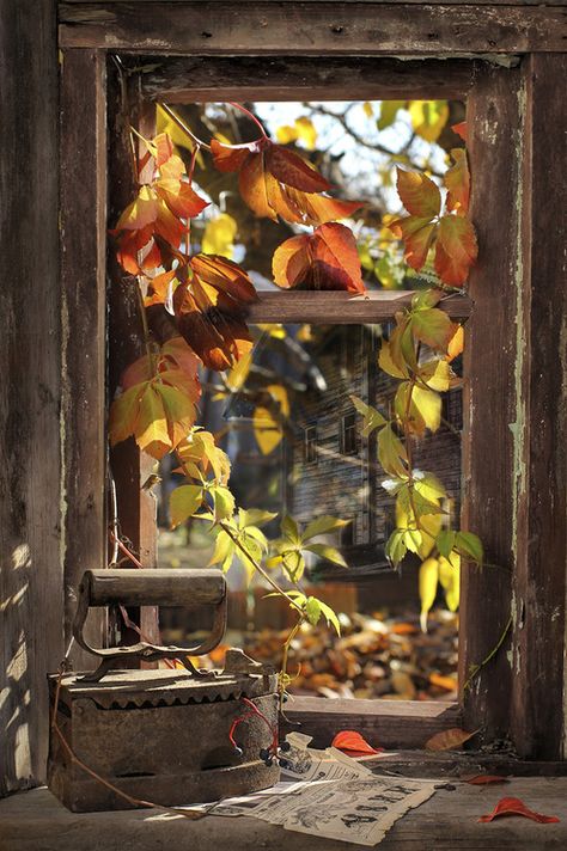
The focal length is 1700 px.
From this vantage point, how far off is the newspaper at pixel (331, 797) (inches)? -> 59.4 in
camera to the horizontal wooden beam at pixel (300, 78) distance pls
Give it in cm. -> 166.4 cm
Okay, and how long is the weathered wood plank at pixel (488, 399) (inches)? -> 25.7 in
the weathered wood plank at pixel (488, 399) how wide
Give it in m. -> 0.047 m
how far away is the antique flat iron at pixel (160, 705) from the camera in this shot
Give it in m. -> 1.476 m
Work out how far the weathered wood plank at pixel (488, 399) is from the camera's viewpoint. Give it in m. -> 1.654 m
